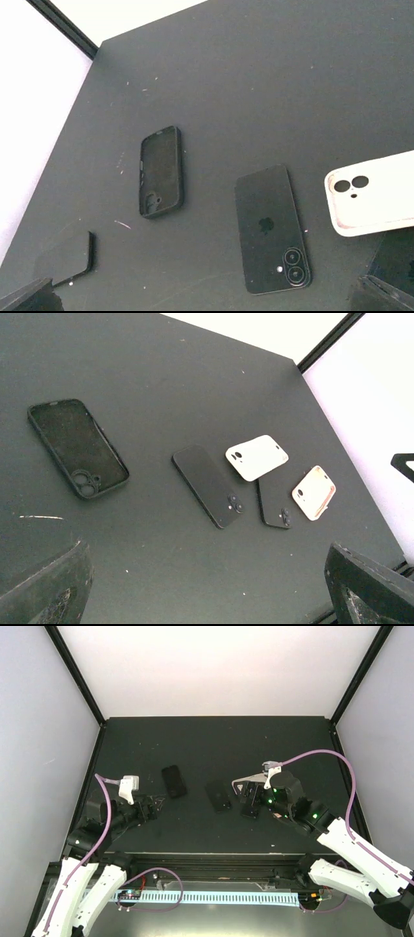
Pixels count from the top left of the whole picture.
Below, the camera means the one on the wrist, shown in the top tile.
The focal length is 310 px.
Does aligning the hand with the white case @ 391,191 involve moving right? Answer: Yes
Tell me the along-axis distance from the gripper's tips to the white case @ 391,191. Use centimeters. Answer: I'd say 19.3 cm.
